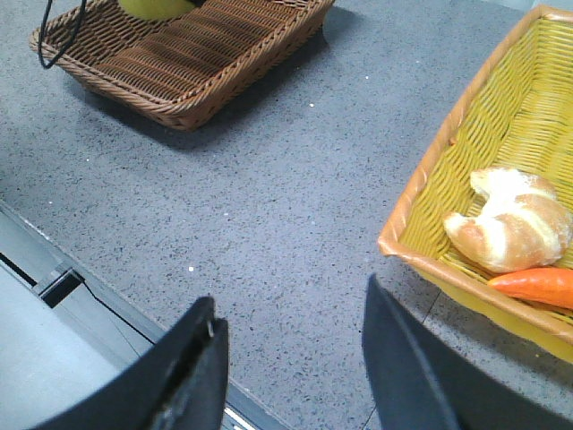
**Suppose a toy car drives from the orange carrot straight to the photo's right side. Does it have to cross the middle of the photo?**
No

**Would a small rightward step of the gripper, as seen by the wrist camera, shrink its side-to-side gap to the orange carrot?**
Yes

